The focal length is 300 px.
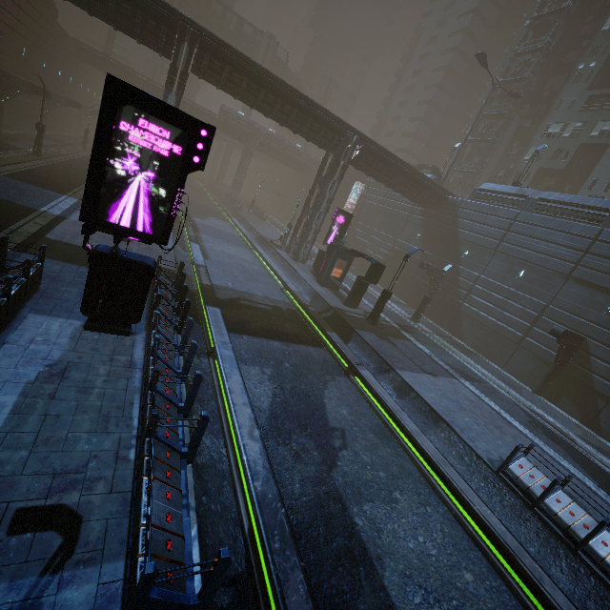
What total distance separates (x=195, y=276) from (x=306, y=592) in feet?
50.4

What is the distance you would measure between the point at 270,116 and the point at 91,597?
27.0 meters

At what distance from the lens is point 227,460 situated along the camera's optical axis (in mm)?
7641

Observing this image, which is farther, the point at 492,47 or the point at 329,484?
the point at 492,47

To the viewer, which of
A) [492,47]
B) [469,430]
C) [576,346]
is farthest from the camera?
[492,47]

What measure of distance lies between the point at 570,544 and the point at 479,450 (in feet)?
10.4

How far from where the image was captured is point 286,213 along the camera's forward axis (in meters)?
68.4

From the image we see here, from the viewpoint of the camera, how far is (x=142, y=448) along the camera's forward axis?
5.32 metres

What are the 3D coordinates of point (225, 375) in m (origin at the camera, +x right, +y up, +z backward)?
(-2.51, -2.21, -9.60)

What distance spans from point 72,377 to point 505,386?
76.2 ft

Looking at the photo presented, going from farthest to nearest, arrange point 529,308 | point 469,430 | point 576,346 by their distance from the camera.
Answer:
1. point 529,308
2. point 576,346
3. point 469,430

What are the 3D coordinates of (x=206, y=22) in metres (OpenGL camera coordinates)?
(-17.72, 50.76, -54.78)

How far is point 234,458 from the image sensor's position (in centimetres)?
759

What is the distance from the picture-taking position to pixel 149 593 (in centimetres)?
340

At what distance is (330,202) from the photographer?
2794 centimetres

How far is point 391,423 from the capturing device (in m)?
12.0

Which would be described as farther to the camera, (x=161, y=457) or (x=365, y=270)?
(x=365, y=270)

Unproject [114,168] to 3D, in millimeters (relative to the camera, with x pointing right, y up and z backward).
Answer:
(-4398, 3164, -7055)

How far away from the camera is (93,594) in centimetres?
386

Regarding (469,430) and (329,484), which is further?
(469,430)

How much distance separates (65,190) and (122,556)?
73.3ft

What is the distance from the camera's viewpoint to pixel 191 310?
13.7 metres

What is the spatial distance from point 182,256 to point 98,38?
71153mm
